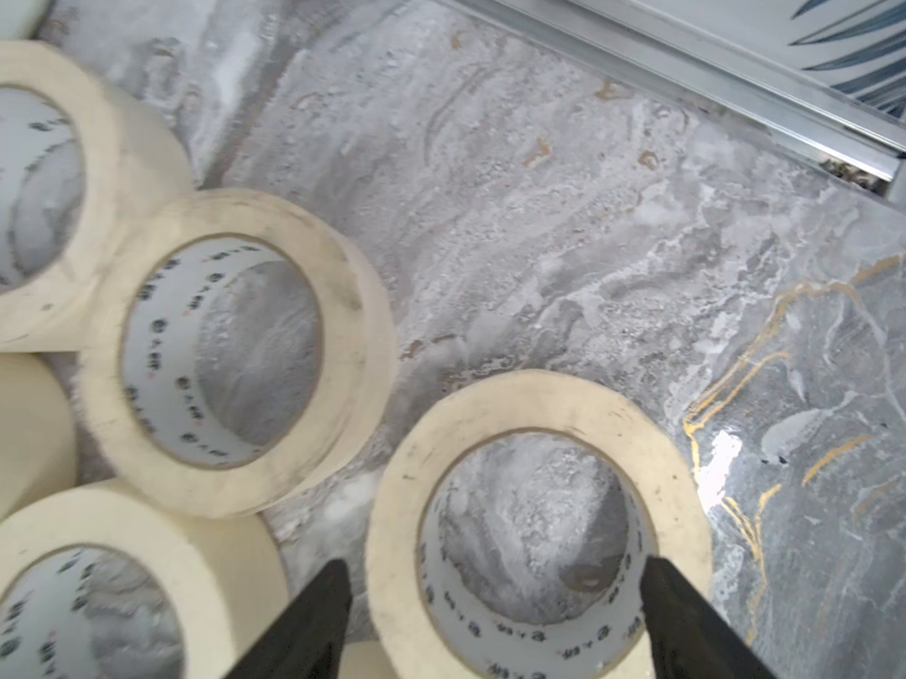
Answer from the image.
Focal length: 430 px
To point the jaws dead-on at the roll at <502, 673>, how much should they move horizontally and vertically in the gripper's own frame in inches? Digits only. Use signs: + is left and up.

0.0, -3.0

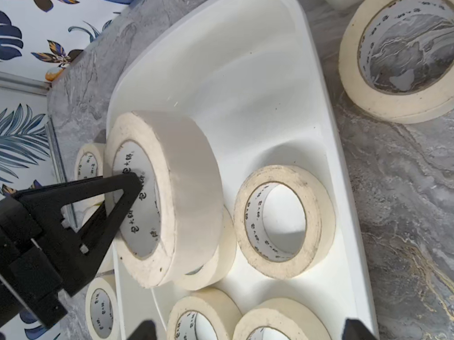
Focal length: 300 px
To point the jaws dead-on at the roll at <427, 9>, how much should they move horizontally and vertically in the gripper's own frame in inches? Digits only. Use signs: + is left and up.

-6.1, 3.5

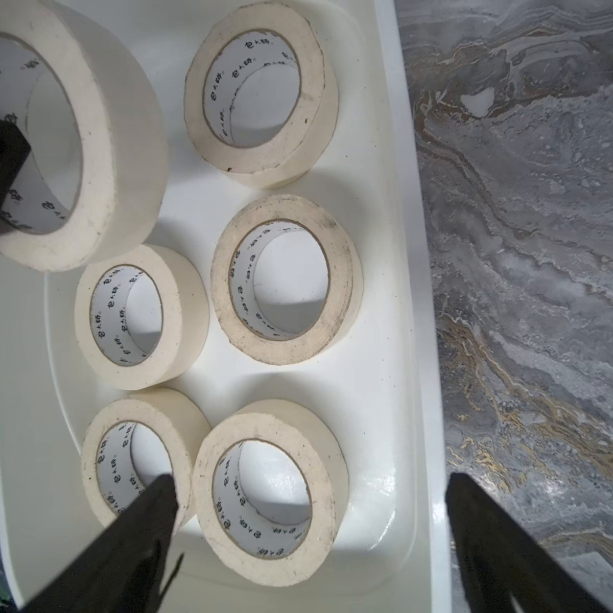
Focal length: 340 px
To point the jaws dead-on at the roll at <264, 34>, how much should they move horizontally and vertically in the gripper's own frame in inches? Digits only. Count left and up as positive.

1.6, 5.5

